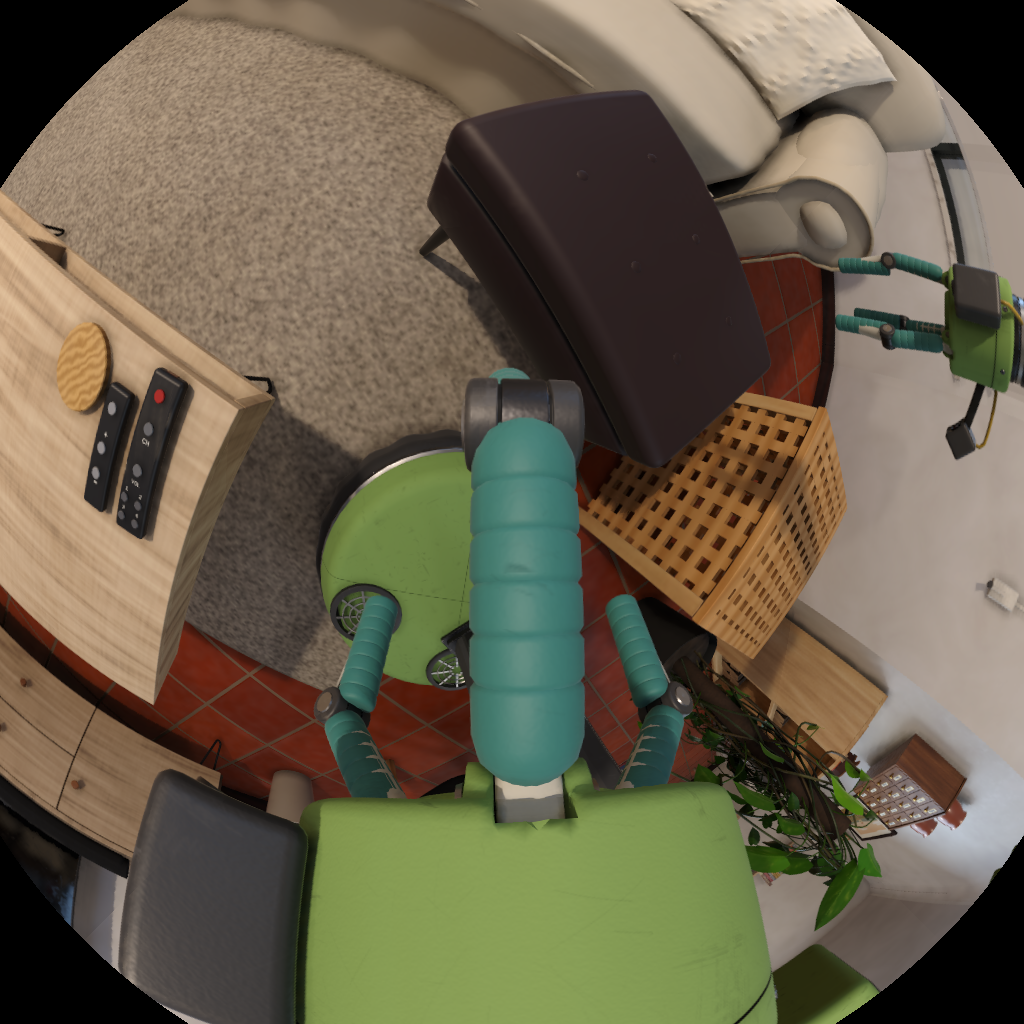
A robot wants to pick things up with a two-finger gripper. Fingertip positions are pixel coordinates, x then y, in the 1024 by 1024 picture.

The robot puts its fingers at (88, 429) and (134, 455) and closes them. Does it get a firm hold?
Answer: No

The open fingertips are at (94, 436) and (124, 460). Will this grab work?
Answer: Yes

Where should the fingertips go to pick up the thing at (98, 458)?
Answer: [[92, 436], [124, 468]]

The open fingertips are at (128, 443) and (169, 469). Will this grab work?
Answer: Yes

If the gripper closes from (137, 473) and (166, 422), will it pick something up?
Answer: No

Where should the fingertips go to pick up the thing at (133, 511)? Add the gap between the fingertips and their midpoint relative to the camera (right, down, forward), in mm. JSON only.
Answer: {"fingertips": [[127, 437], [175, 462]], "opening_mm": 75, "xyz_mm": [-378, -65, 243]}

